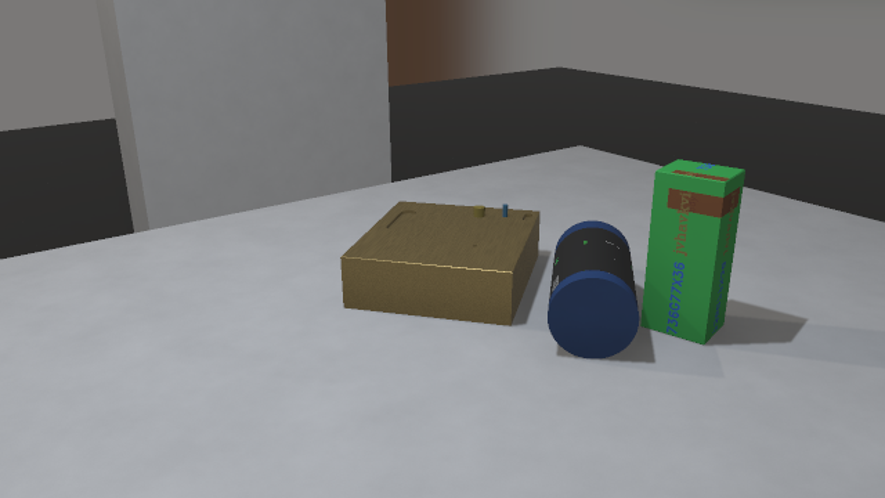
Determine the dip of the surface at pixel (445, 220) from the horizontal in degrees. 0°
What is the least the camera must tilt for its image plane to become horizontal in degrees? 69°
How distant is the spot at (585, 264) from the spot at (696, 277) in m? 0.09 m
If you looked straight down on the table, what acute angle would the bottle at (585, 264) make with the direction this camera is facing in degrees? 11°
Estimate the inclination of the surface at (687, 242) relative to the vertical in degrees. 0°
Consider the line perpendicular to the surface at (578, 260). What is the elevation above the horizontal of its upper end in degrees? 68°
